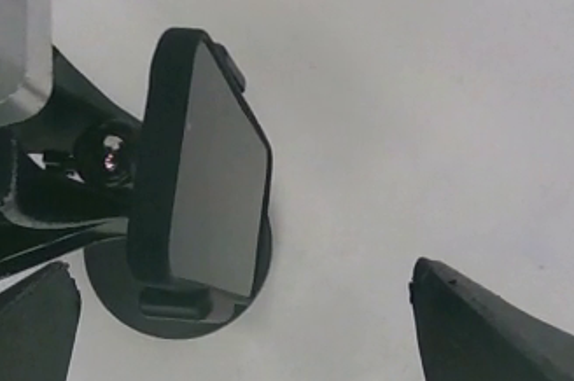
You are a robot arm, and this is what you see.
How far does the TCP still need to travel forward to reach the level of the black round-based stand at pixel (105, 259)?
0.146 metres
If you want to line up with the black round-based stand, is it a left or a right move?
Left
